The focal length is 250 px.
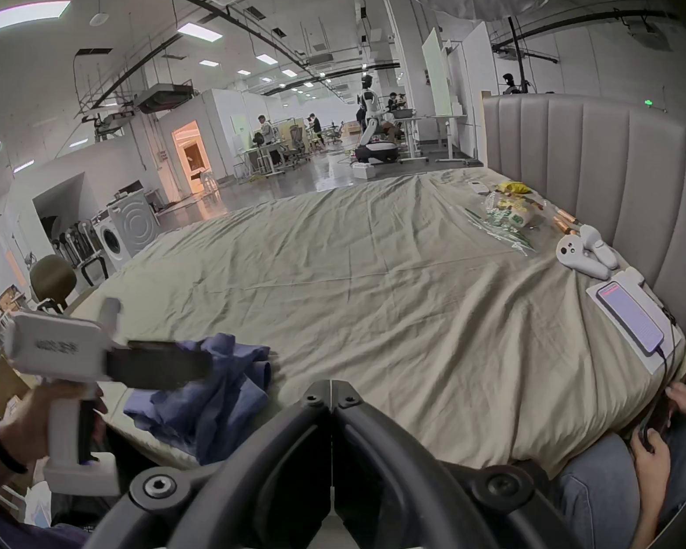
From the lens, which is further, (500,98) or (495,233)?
(500,98)

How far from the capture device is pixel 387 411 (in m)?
0.264

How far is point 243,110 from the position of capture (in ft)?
20.884

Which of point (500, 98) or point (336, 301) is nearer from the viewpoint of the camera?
point (336, 301)

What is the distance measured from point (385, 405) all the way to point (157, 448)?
0.350 meters

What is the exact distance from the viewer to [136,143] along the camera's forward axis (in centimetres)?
516.4

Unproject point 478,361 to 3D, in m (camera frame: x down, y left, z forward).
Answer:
(0.114, -0.182, 0.289)

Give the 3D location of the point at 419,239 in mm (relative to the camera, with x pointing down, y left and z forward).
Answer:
(-83, -182, 574)

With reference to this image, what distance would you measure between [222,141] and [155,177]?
2.424 metres

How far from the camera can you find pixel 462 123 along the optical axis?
3.194 metres

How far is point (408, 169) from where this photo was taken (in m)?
3.280

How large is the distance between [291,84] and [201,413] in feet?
27.365

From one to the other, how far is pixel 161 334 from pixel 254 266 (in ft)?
0.964

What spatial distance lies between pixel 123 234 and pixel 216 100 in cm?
579.3

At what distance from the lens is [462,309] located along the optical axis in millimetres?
368

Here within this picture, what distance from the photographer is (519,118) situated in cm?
62.8

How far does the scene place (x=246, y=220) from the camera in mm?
1013

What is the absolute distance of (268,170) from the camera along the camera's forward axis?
5.709 metres

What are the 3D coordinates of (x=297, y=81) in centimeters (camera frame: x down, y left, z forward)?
(-587.4, 131.0, 599.7)

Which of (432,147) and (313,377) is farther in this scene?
(432,147)

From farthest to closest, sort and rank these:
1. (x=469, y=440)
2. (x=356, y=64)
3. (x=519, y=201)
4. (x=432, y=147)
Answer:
(x=356, y=64) → (x=432, y=147) → (x=519, y=201) → (x=469, y=440)

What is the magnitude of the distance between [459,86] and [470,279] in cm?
397.5

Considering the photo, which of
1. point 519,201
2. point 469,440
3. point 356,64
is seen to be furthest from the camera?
point 356,64
